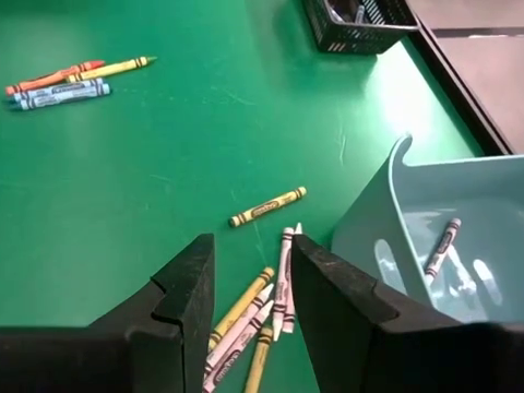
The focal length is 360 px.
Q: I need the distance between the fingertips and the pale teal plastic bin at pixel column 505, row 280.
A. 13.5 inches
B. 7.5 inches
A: A
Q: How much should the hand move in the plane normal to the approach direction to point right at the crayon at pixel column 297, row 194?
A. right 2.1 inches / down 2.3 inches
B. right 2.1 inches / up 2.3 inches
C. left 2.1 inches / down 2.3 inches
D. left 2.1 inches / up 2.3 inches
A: A
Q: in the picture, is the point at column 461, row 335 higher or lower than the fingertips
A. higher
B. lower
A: B
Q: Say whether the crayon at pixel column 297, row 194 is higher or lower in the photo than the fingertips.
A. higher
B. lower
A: A
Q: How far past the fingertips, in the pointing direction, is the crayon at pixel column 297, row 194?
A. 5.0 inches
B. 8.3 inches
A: B
